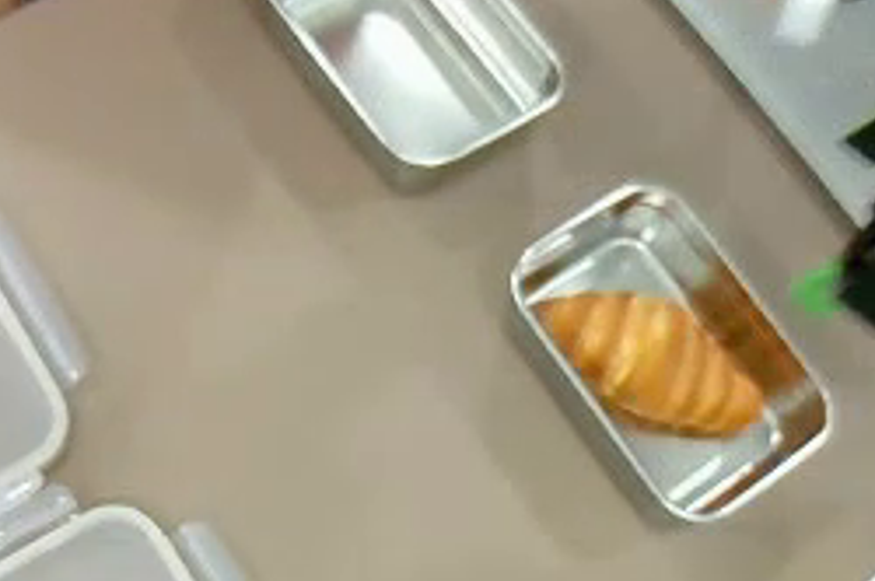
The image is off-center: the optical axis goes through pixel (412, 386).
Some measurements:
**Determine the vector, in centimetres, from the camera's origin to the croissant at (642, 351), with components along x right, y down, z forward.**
(12.9, -2.0, 70.6)

